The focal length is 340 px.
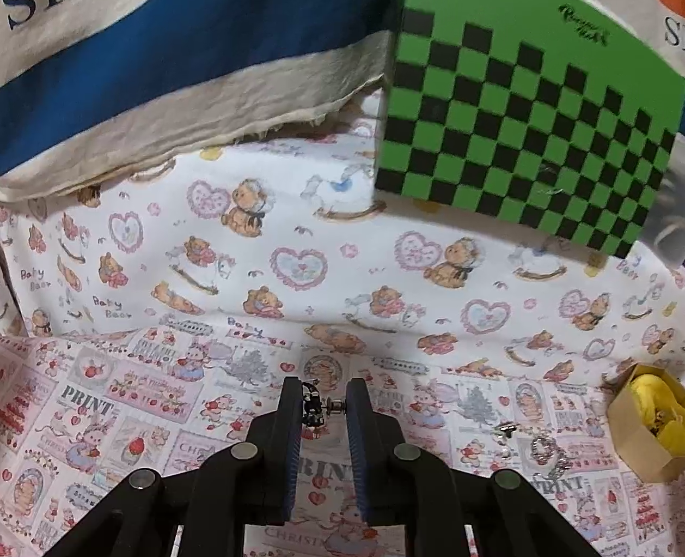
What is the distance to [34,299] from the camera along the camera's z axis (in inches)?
9.57

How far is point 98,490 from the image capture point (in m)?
0.127

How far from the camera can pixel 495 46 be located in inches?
4.28

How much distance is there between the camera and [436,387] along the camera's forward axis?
9.34 inches

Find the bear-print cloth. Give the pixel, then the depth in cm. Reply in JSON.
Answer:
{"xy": [268, 264], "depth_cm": 21.2}

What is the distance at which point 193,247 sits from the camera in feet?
0.699

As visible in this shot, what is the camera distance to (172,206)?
19.3 centimetres

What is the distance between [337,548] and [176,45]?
27.4 cm

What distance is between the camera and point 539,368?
250mm

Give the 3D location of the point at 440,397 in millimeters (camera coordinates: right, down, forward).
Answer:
(74, 87, 229)

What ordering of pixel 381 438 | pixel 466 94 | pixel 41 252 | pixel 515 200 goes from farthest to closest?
pixel 41 252, pixel 515 200, pixel 466 94, pixel 381 438

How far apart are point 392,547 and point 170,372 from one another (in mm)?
189

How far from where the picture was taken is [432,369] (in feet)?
0.825

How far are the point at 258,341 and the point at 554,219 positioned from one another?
22.2 centimetres

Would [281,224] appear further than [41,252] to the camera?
No

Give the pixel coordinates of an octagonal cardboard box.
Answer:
(646, 463)

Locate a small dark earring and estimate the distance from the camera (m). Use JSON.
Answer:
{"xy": [312, 406], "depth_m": 0.117}

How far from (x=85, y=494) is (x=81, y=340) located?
0.452 ft

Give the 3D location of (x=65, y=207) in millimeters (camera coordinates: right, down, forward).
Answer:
(-223, -63, 199)

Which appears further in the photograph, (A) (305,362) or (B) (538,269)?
(A) (305,362)
